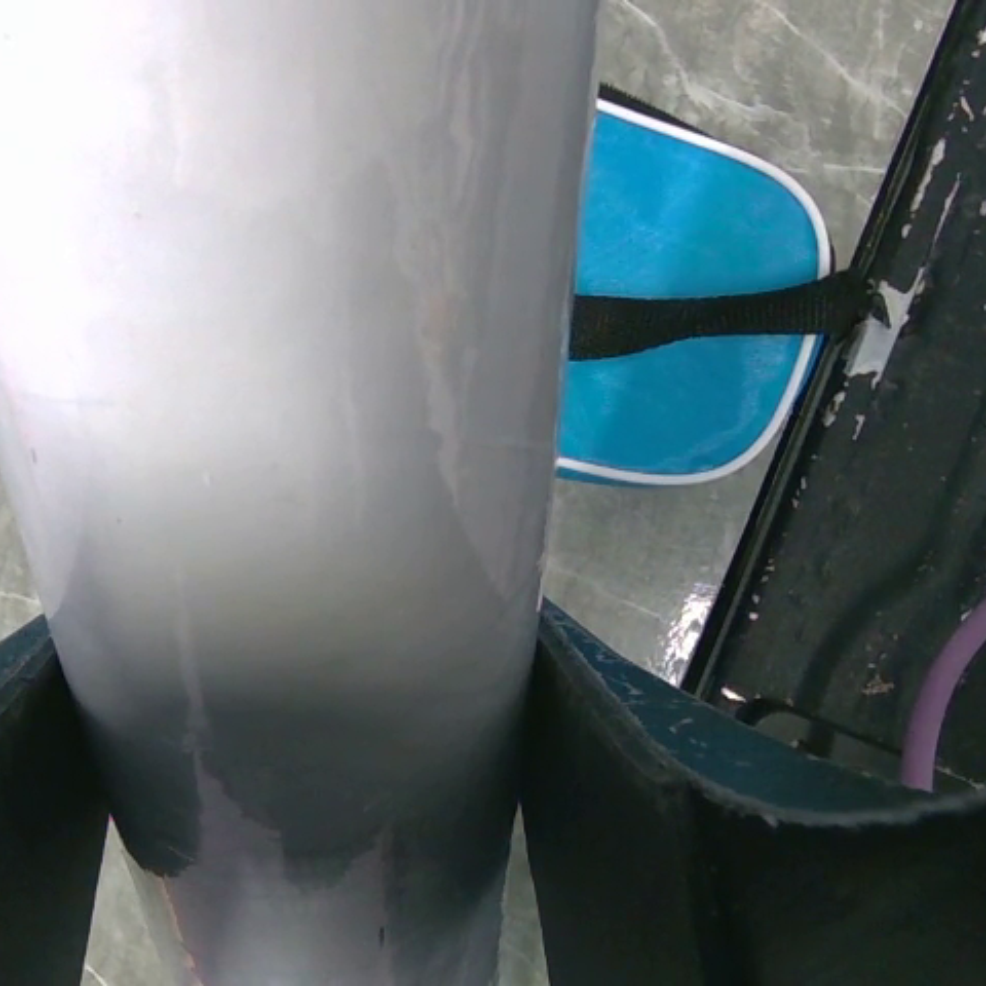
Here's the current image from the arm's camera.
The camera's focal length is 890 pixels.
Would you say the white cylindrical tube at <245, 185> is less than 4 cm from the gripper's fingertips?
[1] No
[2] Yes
[1] No
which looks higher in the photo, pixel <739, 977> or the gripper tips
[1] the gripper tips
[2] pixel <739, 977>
[1] the gripper tips
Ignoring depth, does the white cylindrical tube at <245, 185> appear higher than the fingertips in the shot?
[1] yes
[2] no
[1] yes
